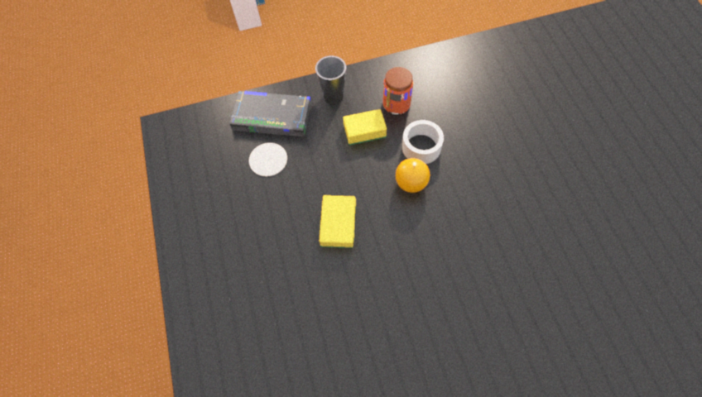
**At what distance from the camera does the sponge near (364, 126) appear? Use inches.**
46.4 inches

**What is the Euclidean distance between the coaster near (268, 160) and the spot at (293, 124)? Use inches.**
4.3 inches

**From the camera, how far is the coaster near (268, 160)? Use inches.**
46.7 inches

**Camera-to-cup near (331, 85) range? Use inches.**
46.3 inches

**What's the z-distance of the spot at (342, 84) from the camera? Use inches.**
47.1 inches

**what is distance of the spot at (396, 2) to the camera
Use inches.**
103.4 inches

